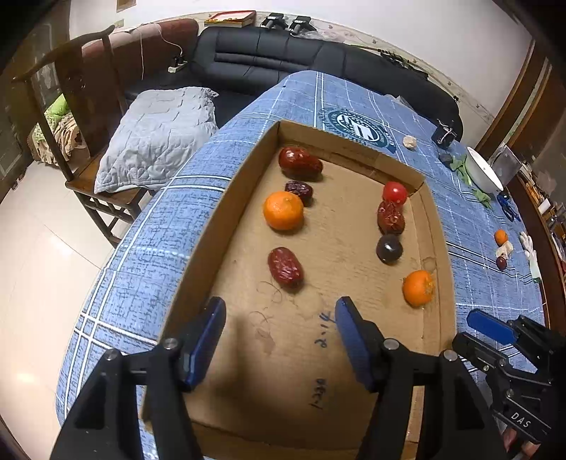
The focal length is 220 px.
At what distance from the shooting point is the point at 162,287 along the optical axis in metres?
0.132

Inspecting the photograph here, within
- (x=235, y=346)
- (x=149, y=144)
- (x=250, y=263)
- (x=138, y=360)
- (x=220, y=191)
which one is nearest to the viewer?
(x=138, y=360)

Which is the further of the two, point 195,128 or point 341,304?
point 195,128

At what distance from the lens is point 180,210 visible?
6.57 inches

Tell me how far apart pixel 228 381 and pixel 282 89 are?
46.2 centimetres

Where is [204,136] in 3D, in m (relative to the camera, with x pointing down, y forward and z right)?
(-0.299, 0.527, -0.208)

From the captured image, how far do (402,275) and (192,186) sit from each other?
212 mm

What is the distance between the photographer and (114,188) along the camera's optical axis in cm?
46.3

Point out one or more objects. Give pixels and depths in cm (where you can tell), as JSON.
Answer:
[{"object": "orange", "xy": [418, 287], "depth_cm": 15.2}, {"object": "big red date", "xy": [300, 163], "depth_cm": 20.0}, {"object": "small dark date", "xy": [300, 191]}, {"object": "dark plum", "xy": [389, 248], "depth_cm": 17.3}, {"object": "grey cushion", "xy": [156, 138], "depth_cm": 47.2}, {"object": "shallow cardboard tray", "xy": [219, 212], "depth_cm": 14.4}]

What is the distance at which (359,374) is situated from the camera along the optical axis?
2.85 inches

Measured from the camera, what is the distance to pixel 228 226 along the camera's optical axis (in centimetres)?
16.1

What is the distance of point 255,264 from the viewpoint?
0.529 feet

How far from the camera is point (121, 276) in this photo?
130 mm

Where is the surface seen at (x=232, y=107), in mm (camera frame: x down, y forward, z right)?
(-674, 907, -232)

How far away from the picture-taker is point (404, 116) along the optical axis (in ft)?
1.472

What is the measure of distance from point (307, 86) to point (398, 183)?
13.39 inches

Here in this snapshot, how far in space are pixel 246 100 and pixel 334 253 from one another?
3.794 ft

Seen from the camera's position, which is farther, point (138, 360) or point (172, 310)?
point (172, 310)
